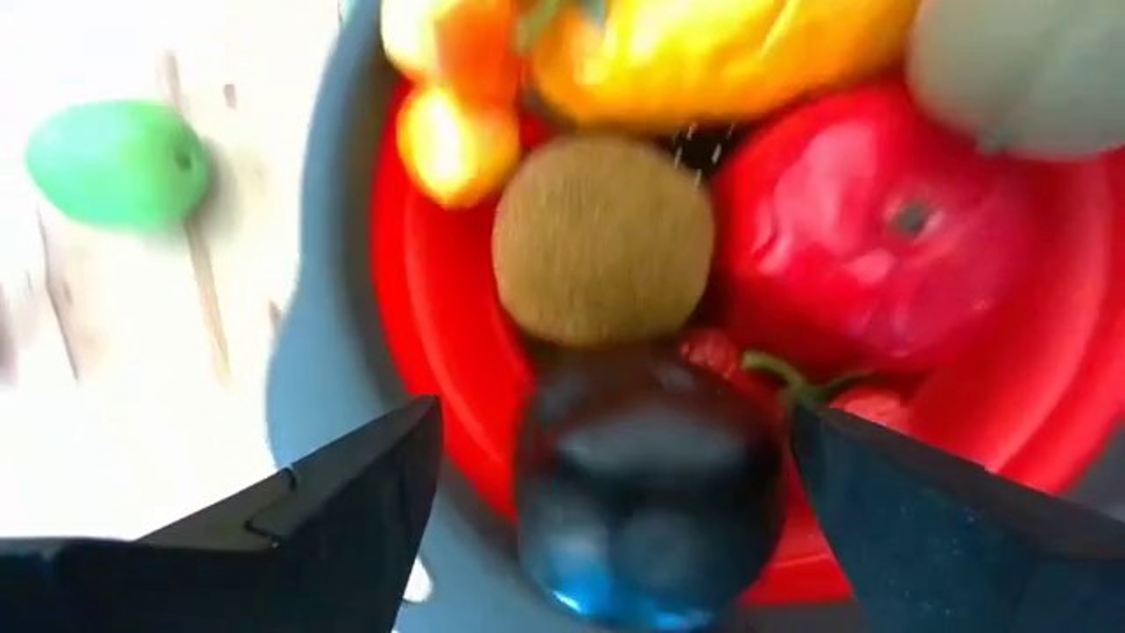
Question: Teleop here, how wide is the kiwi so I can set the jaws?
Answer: ~5.3 cm.

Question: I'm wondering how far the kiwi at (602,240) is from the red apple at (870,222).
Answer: ~5.8 cm.

